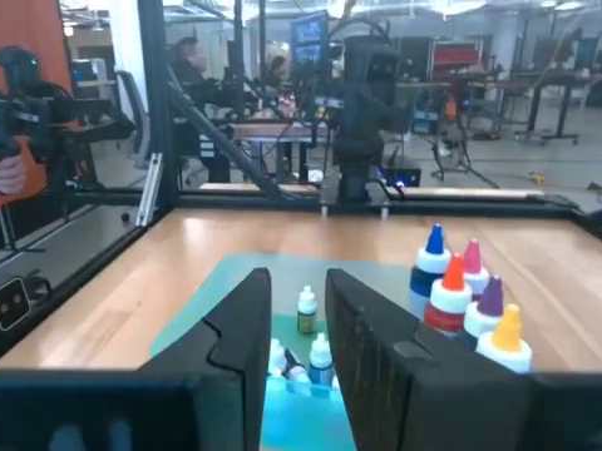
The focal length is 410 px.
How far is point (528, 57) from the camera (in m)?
3.427
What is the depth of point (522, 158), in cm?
335.7
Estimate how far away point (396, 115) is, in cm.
54.1
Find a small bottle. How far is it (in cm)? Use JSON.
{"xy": [306, 307], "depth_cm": 38.5}
